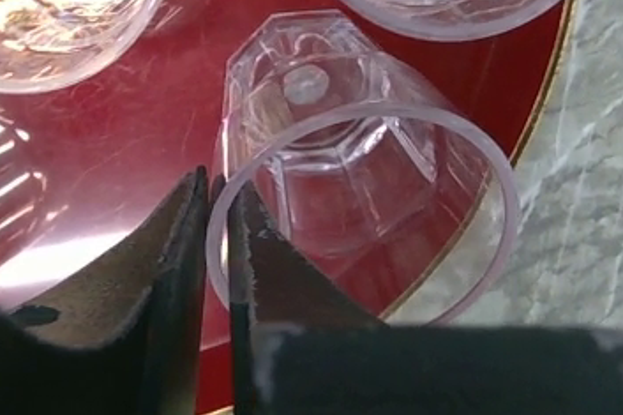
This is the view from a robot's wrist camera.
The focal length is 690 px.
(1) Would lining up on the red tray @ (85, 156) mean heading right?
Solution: No
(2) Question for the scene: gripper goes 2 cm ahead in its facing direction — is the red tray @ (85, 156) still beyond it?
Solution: Yes
